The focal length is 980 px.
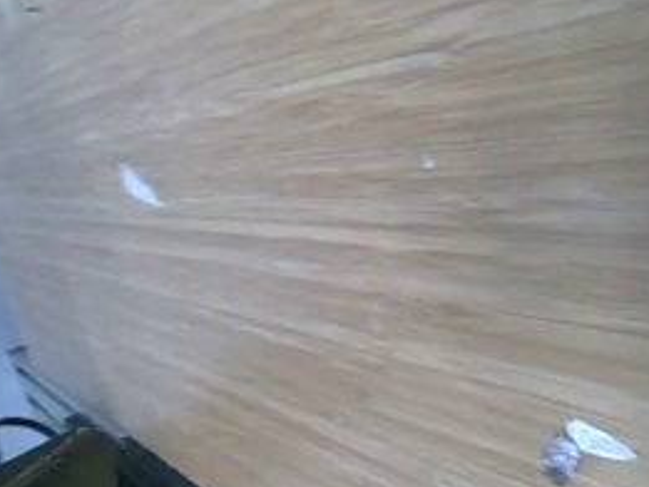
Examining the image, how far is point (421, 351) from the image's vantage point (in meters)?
0.216

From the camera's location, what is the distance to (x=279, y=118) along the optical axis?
0.780 feet

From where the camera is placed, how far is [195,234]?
322mm

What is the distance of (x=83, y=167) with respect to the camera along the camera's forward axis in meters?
0.413

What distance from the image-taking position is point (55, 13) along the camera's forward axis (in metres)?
0.369

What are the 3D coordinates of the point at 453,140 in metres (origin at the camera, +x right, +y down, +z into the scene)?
(0.024, -0.018, 0.178)

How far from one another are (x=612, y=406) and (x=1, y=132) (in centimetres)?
44.2

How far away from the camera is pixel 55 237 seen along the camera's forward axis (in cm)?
51.7

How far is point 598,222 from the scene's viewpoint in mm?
151

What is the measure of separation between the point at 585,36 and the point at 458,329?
0.248ft

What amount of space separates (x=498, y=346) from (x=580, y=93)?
0.198ft

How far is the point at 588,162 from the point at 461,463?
9.3 centimetres

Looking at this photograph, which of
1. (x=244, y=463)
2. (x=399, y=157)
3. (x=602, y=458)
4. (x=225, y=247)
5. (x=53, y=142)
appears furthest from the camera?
(x=53, y=142)

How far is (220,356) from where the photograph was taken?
1.131 ft

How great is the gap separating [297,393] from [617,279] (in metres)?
0.157

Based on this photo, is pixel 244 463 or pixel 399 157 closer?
pixel 399 157

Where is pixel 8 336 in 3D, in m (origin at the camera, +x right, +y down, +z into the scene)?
(-0.269, 0.081, 0.852)

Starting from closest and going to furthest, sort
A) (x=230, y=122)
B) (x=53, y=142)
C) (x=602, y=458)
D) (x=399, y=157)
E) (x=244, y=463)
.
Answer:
(x=602, y=458) < (x=399, y=157) < (x=230, y=122) < (x=244, y=463) < (x=53, y=142)

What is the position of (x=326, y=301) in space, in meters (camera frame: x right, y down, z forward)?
(0.001, 0.015, 0.250)

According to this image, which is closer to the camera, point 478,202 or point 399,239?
point 478,202

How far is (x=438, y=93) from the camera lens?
0.178 meters

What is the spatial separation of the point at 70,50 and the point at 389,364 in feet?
0.659
